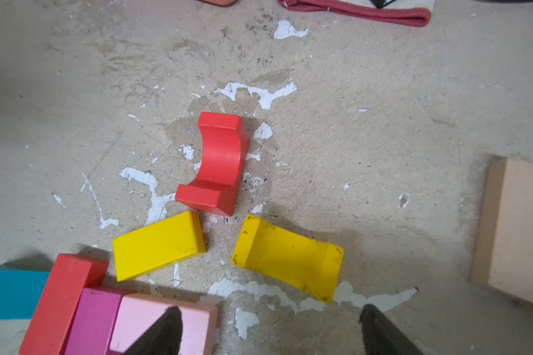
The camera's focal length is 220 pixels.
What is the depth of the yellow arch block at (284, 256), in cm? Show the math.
True size ~ 5.7 cm
Edges: (238, 240), (338, 276)
Apparent size = sqrt((338 - 238)**2 + (276 - 240)**2) = 106 px
Distance = focal length * true size / apparent size = 220 * 5.7 / 106 = 11.8 cm
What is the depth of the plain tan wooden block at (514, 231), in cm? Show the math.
True size ~ 7.5 cm
Edges: (505, 293), (525, 161)
Apparent size = sqrt((525 - 505)**2 + (293 - 161)**2) = 134 px
Distance = focal length * true size / apparent size = 220 * 7.5 / 134 = 12.3 cm
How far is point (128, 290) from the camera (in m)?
0.157
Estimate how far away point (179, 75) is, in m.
0.203
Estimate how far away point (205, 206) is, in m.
0.139
